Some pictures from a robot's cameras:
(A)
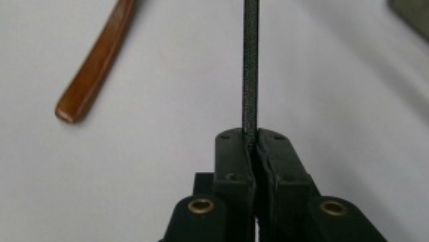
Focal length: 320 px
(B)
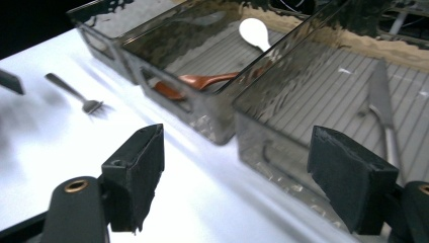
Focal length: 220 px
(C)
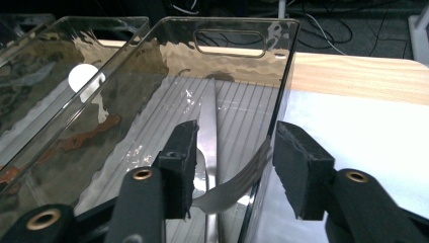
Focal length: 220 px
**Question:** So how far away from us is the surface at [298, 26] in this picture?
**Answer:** About 19.7 centimeters.

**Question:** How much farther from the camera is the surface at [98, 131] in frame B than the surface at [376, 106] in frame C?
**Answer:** 6.3 centimeters.

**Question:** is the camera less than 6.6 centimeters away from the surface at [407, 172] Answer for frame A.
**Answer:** No.

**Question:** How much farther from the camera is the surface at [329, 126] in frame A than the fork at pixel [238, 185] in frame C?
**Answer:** 4.2 centimeters.

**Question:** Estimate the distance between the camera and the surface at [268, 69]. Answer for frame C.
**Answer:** About 25.5 centimeters.

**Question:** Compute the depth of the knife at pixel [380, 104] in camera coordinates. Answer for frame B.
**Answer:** About 24.5 centimeters.

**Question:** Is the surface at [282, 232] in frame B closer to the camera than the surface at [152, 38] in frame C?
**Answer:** Yes.

